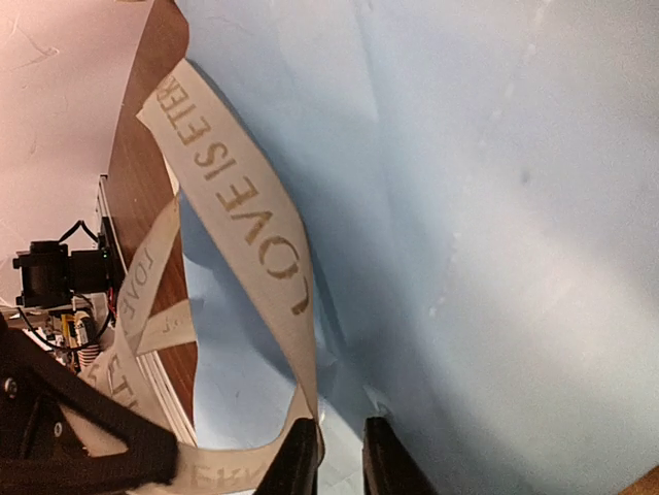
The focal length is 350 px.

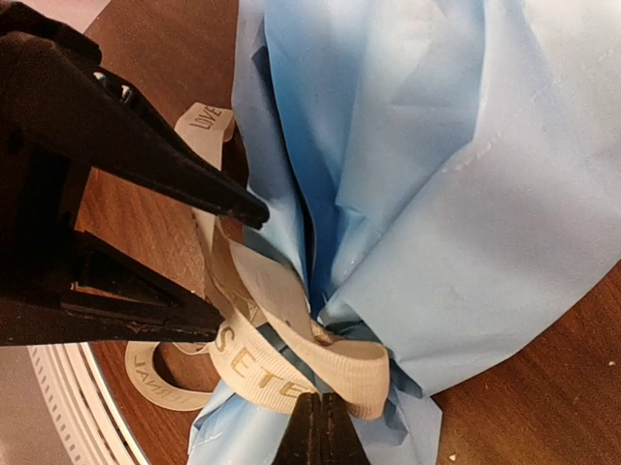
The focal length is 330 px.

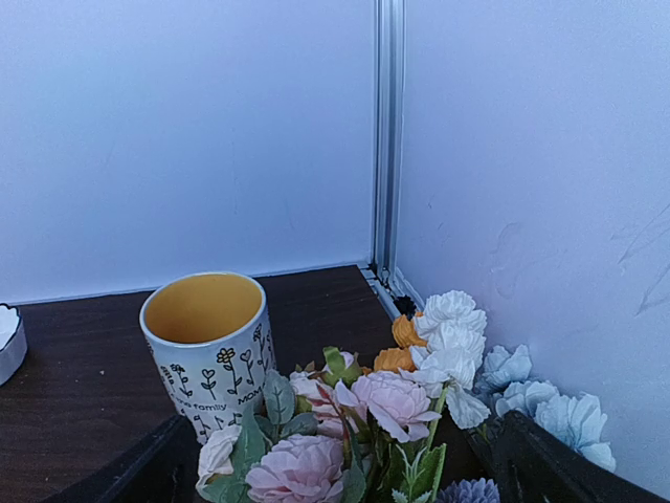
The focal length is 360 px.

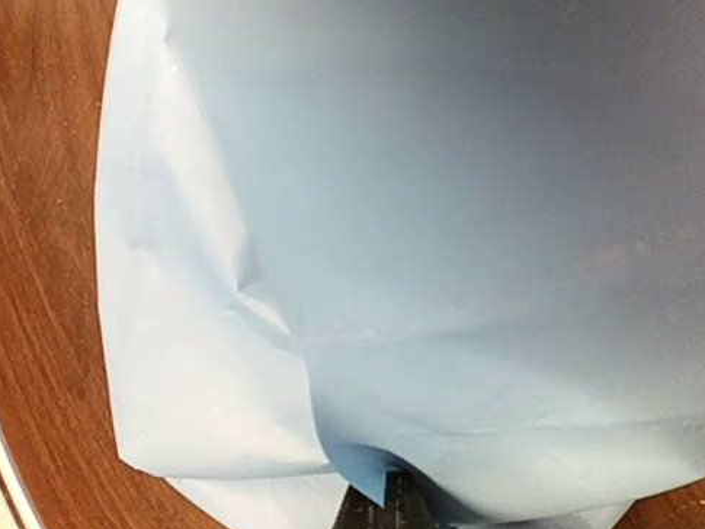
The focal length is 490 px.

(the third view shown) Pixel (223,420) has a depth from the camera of 0.215 m.
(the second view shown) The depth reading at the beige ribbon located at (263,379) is 0.098 m.
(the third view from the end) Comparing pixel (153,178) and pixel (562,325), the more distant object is pixel (562,325).
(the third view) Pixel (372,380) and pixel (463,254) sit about 0.214 m from each other.
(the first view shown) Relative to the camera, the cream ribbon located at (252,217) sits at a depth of 0.113 m.
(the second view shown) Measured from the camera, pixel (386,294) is 0.074 m away.
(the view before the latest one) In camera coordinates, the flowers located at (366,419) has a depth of 0.182 m.
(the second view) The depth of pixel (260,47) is 0.113 m.
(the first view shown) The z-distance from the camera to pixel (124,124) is 0.422 m.
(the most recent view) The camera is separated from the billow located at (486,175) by 0.093 m.
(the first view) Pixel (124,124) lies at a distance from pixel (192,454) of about 0.483 m.
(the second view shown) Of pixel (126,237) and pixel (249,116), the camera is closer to pixel (249,116).
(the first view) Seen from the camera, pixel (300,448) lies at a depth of 0.075 m.
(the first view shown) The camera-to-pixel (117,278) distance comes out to 0.411 m.
